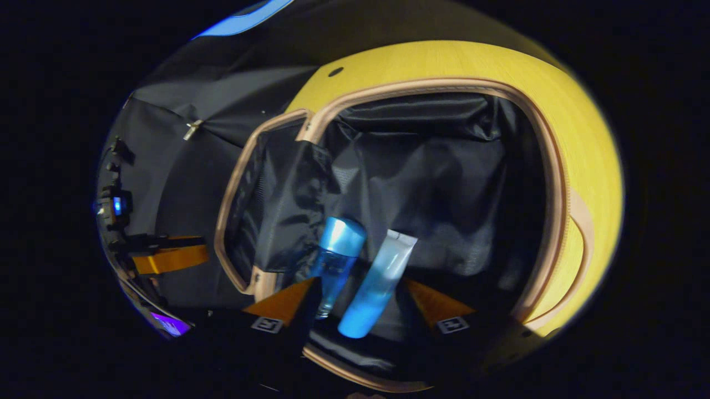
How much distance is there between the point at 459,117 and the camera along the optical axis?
0.381 feet

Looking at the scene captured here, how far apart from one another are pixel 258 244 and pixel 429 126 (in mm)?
217

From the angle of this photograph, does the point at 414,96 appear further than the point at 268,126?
No

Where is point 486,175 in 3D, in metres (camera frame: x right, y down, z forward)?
(0.113, -0.028, 0.122)

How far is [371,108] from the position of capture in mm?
159

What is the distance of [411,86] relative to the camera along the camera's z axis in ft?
0.388

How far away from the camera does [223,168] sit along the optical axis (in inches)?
23.68

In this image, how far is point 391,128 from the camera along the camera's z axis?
0.557 ft

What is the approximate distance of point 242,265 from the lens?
0.212 meters

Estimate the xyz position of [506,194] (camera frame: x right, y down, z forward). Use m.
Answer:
(0.123, -0.008, 0.107)

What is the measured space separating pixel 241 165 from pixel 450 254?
399mm

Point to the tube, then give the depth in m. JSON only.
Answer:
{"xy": [377, 285], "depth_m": 0.124}

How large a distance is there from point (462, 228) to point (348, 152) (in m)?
0.150

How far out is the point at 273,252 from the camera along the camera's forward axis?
158 mm

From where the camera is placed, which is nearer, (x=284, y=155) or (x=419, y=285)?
(x=419, y=285)

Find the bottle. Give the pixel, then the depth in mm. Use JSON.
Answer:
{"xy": [335, 260], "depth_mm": 152}

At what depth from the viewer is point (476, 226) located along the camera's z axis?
120 millimetres

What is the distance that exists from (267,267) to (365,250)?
0.103 m

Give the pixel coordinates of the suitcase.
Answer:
(554, 183)

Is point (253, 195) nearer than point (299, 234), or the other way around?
point (299, 234)
